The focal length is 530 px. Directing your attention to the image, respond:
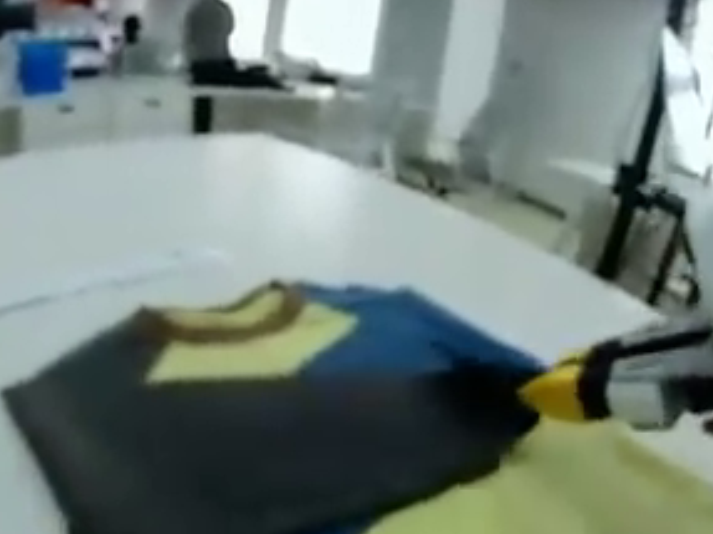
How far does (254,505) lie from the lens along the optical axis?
0.686 feet

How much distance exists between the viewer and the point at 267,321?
36.6cm

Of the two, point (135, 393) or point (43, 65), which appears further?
point (43, 65)

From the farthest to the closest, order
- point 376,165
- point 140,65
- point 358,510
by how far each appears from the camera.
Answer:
point 140,65 → point 376,165 → point 358,510

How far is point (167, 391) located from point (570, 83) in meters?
4.950

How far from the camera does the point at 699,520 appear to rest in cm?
25.8

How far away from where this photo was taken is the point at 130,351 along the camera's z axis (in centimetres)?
30.4

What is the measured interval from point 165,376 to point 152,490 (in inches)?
3.78

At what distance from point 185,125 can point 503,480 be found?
2408 millimetres

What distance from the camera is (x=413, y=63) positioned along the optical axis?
14.097 ft

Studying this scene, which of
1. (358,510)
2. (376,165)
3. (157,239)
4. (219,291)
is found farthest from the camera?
(376,165)

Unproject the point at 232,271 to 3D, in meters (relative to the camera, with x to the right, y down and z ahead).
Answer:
(-0.106, 0.003, 0.447)

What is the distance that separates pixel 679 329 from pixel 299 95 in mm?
2680

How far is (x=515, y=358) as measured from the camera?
0.374 m

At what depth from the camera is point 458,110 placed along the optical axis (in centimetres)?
430.4

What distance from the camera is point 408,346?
0.373 m

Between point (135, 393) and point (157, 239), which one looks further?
point (157, 239)

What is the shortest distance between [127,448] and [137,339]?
10.6 centimetres

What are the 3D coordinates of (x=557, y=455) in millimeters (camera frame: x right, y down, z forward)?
(127, 109, 294)

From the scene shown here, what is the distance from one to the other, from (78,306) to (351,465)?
23.9 cm

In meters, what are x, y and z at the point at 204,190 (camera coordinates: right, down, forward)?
(-0.194, -0.106, 0.673)

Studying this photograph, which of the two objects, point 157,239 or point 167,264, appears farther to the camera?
point 157,239

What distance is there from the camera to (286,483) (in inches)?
8.92
